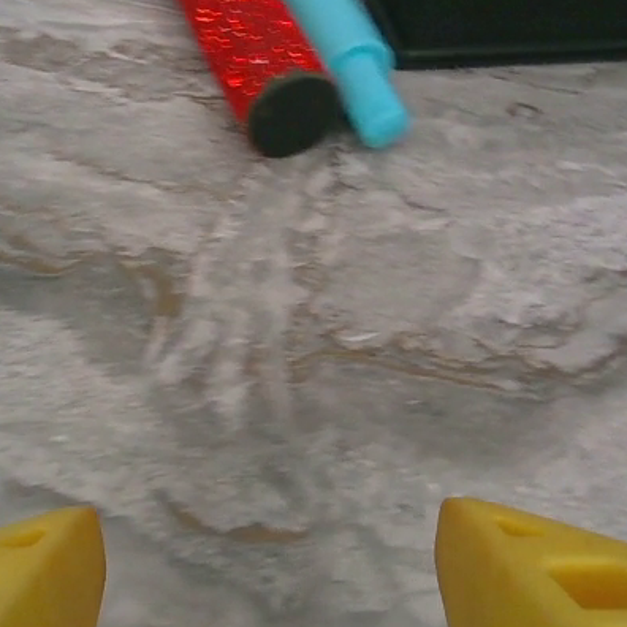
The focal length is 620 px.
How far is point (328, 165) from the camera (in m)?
0.243
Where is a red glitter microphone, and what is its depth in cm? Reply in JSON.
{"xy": [277, 86], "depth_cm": 21.4}
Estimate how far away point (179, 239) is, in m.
0.217
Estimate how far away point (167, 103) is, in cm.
26.2
